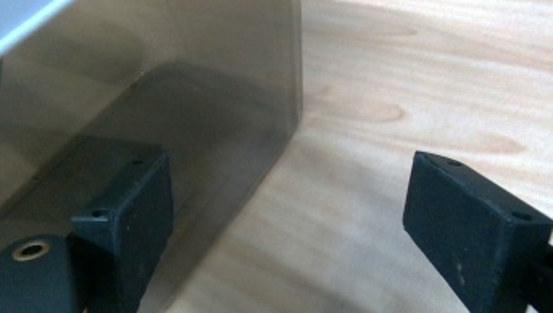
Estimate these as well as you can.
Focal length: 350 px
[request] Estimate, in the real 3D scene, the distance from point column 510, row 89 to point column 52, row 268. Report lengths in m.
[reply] Around 0.200 m
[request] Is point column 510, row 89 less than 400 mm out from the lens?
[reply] Yes
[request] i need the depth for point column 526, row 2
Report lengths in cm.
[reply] Around 21.1 cm
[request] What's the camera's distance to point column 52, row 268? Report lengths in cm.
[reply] Around 5.5 cm
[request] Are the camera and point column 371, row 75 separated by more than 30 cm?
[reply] No
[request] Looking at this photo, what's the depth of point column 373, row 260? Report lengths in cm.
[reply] Around 13.9 cm
